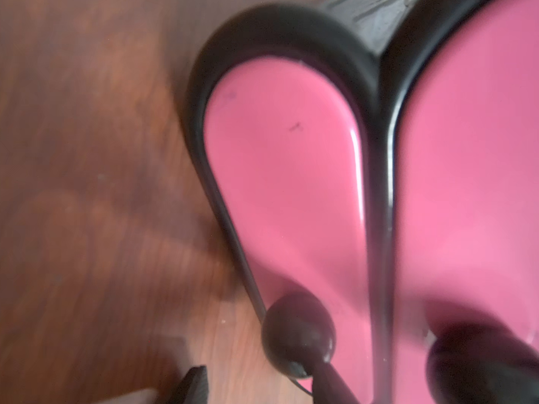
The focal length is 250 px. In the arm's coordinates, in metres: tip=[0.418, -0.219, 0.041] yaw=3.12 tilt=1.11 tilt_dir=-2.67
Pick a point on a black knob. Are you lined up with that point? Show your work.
Black knob: pixel (299, 330)
Going straight down, the gripper lands at: (262, 370)
Gap right in the picture ≈ -0.001 m
Gap up in the picture ≈ 0.018 m
Picture right, in the arm's axes = (cos(yaw), sin(yaw)) = (cos(3.12), sin(3.12)) = (-1.000, 0.022)
Picture up, in the arm's axes = (-sin(yaw), cos(yaw)) = (-0.022, -1.000)
Move = gap right · picture right + gap up · picture up = -0.001 · (-1.000, 0.022) + 0.018 · (-0.022, -1.000) = (0.001, -0.018) m
New position = tip + move = (0.418, -0.219) + (0.001, -0.018) = (0.419, -0.237) m
Distance to move = √(0.001² + (-0.018)²) = 0.018 m
Lined up (within 0.02 m)? 0.018 < 0.02, so yes
